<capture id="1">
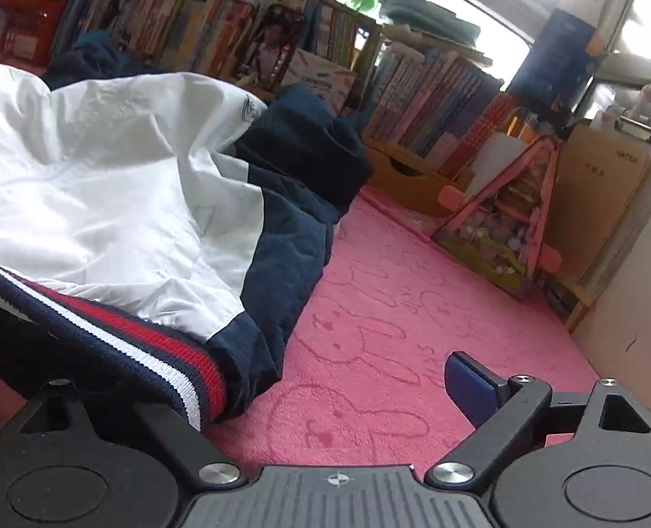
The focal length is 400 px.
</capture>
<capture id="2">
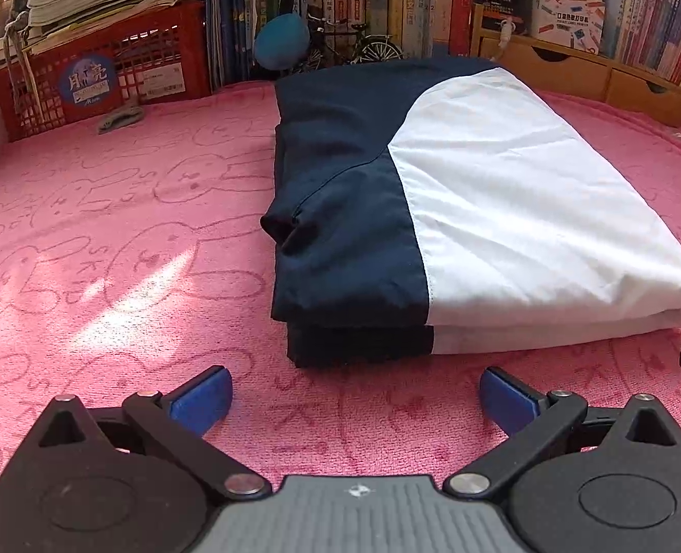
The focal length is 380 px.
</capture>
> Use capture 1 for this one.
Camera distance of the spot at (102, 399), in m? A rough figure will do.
0.08 metres.
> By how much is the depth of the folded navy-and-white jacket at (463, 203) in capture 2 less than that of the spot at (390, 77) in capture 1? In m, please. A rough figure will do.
0.48 metres.
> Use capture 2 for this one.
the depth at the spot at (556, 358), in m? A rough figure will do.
0.16 metres.
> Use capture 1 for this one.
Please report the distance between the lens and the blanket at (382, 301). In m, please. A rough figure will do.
0.35 metres.
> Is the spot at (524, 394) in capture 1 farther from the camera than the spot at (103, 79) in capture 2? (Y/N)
N.
